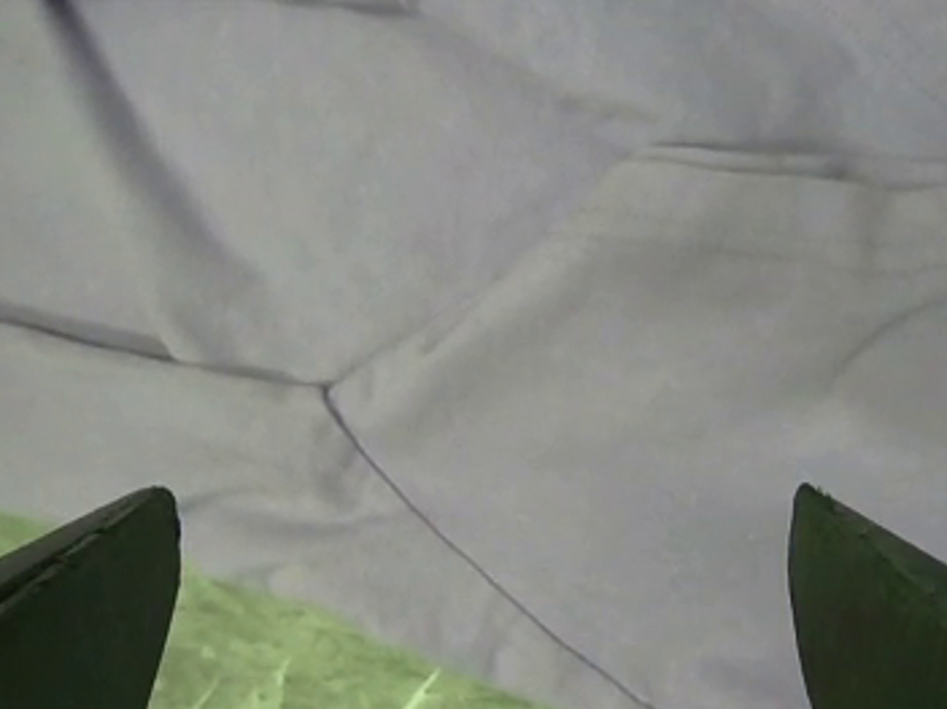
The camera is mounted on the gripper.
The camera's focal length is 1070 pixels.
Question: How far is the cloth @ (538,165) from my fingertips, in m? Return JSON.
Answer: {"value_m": 0.152}

